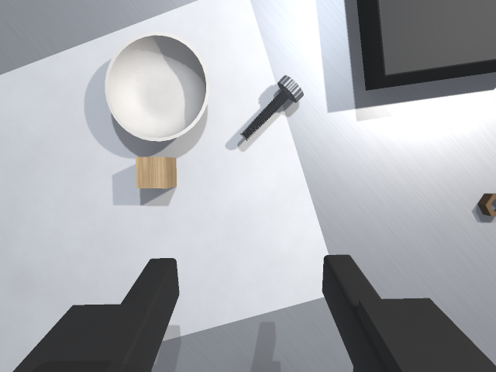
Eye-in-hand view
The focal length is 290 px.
Would moving the gripper 12 centimetres in its pointing direction leave it still before the bowl at pixel (156,86)? True or false?
Answer:
true
Robot, how far forward along the approach axis is the nut at pixel (487,204) from your fingertips?
Answer:
About 11 centimetres.
how do i move the hand so it points straight at the bowl at pixel (156,86), left/right and up/down
Answer:
Just 8 centimetres to the left and 10 centimetres up.
What distance along the pointing axis separates the jaws from the bolt at pixel (286,93)?
Answer:
Something like 14 centimetres.
How far should the hand move laterally to line up with the block at pixel (156,172)?
Answer:
8 centimetres to the left, more or less.
